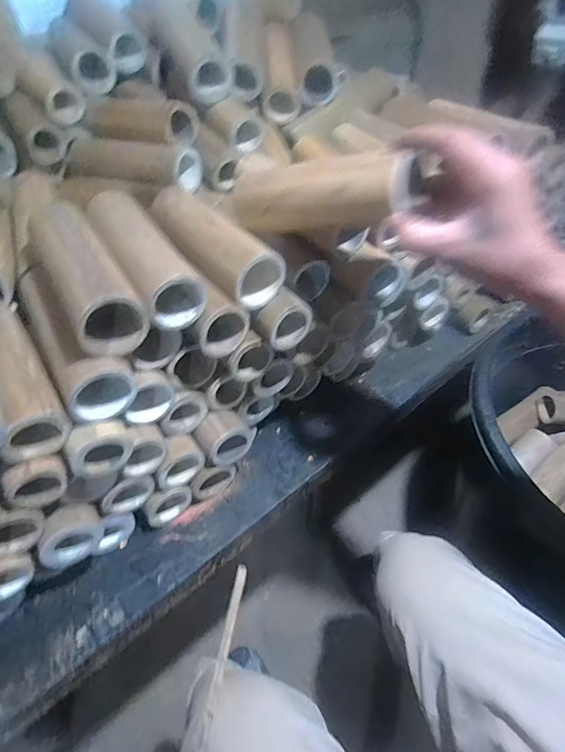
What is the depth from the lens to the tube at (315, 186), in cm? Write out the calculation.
Edges: (230, 208), (422, 182)
Real span parallel to the image plane ≈ 16.9 cm
Span in pixels = sqrt((422 - 230)^2 + (208 - 182)^2) = 194 px
Focal length ≈ 440 px
Depth = focal length * real span / span in pixels = 440 * 16.9 / 194 = 38.3 cm
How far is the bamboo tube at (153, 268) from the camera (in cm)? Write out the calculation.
Edges: (107, 190), (192, 324)
Real span parallel to the image plane ≈ 15.3 cm
Span in pixels = sqrt((192 - 107)^2 + (324 - 190)^2) = 159 px
Depth = focal length * real span / span in pixels = 440 * 15.3 / 159 = 42.3 cm
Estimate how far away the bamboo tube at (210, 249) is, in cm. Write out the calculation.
Edges: (153, 200), (277, 293)
Real span parallel to the image plane ≈ 15.5 cm
Span in pixels = sqrt((277 - 153)^2 + (293 - 200)^2) = 155 px
Depth = focal length * real span / span in pixels = 440 * 15.5 / 155 = 44.0 cm
